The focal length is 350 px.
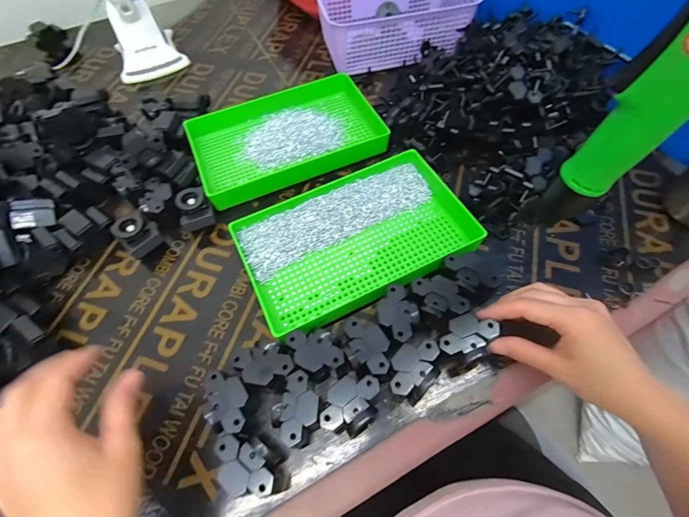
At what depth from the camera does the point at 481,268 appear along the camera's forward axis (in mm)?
348

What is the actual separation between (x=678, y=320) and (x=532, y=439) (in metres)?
0.435

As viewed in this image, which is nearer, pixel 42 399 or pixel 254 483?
pixel 42 399

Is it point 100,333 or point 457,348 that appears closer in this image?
point 457,348

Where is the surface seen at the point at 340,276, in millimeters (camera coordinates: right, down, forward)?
(-4, 19, 386)

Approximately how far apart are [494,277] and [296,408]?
221mm

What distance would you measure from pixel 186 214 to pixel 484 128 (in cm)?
38.7

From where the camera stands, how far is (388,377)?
0.304 meters

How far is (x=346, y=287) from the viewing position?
14.91 inches

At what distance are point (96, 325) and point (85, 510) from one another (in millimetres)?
225

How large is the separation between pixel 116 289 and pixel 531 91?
0.538m

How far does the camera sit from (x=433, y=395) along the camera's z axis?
0.330 m

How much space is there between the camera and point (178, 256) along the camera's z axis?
422 mm

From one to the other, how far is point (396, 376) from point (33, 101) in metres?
0.632

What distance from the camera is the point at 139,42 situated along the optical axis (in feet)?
1.890

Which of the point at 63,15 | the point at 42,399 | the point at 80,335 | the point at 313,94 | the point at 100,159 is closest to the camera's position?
the point at 42,399

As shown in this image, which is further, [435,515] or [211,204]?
[211,204]

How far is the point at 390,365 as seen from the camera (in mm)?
307

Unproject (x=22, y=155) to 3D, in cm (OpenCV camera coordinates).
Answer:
(-41.3, -13.2, 45.1)

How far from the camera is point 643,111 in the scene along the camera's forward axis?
195 millimetres

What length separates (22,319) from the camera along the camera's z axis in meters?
0.342

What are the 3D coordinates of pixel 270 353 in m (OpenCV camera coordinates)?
(-0.067, 0.086, 0.321)

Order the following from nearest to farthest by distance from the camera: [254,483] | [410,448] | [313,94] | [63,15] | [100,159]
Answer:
[254,483] → [410,448] → [100,159] → [313,94] → [63,15]
